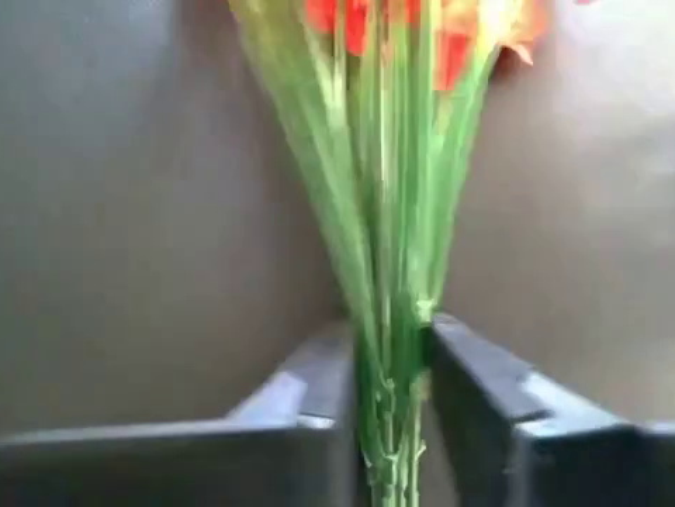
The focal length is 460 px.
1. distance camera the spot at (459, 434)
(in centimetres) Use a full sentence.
The spot at (459, 434) sits 8.3 cm from the camera.
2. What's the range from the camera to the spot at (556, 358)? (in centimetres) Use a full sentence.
In this image, the depth of the spot at (556, 358) is roughly 11.5 cm.
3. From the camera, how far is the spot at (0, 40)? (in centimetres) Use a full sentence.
Measured from the camera, the spot at (0, 40) is 12.8 cm away.
